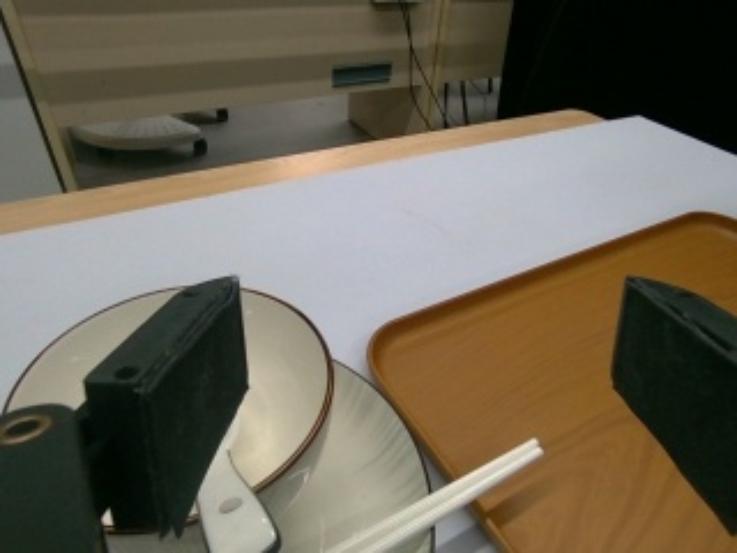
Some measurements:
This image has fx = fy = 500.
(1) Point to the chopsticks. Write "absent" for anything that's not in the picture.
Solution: column 443, row 503
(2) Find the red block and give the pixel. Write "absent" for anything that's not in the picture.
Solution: absent
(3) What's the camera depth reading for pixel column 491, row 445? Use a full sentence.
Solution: Seen from the camera, pixel column 491, row 445 lies at a depth of 25.0 cm.
